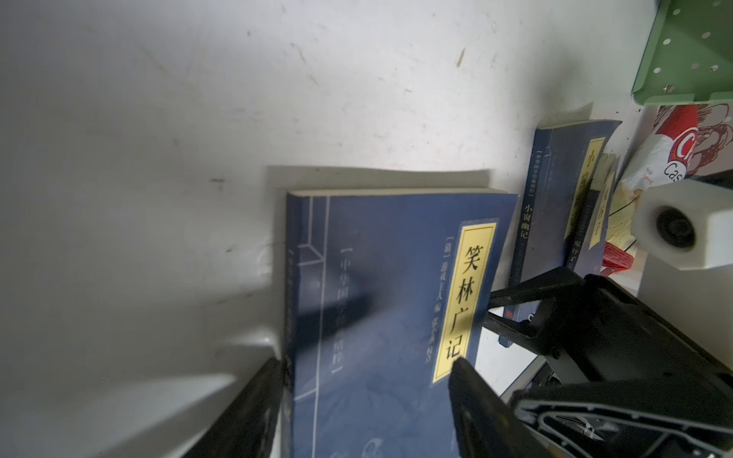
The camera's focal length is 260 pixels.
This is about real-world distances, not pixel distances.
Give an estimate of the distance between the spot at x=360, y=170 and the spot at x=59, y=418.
Taking depth into account, the spot at x=360, y=170 and the spot at x=59, y=418 are 3.9 inches apart.
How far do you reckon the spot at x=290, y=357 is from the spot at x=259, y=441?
Measured in 3D, the distance from the spot at x=290, y=357 to the spot at x=259, y=441 is 0.9 inches.
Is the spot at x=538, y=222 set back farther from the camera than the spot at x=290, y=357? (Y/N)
Y
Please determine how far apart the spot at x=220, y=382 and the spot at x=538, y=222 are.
The segment joining the spot at x=220, y=382 and the spot at x=538, y=222 has a length of 9.0 inches.
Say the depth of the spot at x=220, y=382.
The spot at x=220, y=382 is at a depth of 3.2 inches.
